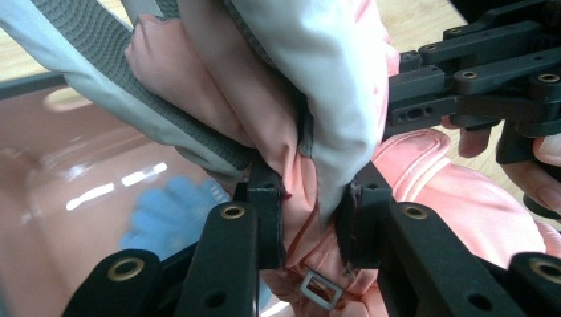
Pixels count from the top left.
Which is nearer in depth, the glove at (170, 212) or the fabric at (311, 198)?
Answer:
The fabric.
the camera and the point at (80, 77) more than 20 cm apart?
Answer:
No.
